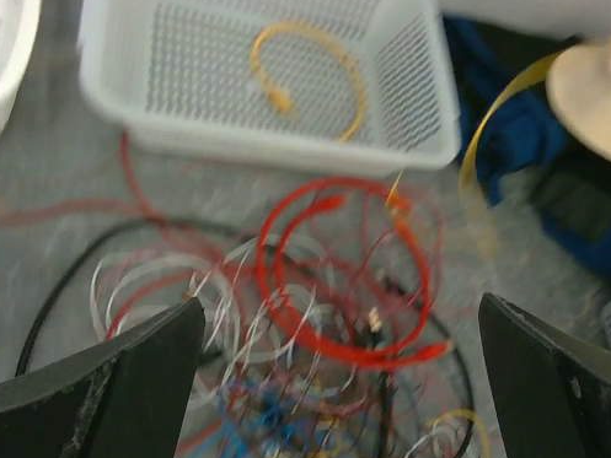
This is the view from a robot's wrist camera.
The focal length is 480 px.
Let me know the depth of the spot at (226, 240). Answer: about 48.0 centimeters
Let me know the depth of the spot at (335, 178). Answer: about 54.7 centimeters
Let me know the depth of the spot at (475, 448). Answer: about 48.0 centimeters
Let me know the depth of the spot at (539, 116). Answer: about 58.3 centimeters
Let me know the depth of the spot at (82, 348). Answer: about 40.7 centimeters
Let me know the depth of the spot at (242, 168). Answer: about 51.8 centimeters
